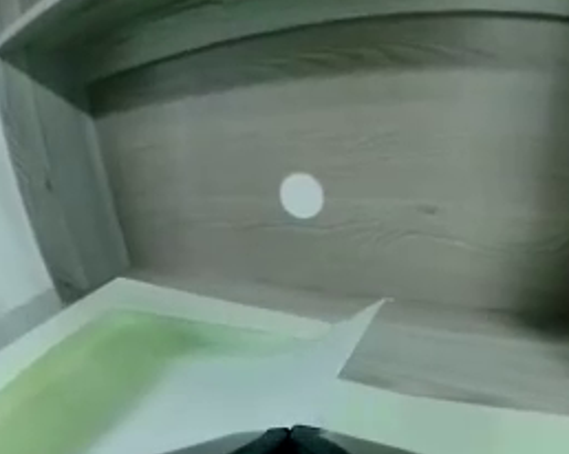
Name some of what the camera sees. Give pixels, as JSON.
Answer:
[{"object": "sheet", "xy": [248, 360]}, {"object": "folder", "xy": [29, 406]}]

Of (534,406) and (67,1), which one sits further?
(67,1)

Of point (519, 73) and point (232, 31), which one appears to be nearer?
point (519, 73)

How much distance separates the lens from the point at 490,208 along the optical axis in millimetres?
285

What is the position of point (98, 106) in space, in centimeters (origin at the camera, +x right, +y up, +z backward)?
(-26.3, 17.3, -43.0)

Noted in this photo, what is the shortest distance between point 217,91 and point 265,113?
2.49 inches

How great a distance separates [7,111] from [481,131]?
508 mm

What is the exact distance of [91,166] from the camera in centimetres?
44.5

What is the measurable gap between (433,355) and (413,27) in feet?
0.964

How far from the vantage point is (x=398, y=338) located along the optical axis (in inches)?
12.05

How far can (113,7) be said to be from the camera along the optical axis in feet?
0.952

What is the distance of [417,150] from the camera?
0.296 meters

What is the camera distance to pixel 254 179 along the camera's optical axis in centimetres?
37.8

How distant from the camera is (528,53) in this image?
226 millimetres

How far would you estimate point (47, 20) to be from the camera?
27.0cm

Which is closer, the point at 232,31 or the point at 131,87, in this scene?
the point at 232,31

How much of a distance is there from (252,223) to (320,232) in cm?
8.6

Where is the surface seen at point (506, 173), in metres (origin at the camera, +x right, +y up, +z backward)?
(0.201, 0.052, -0.269)
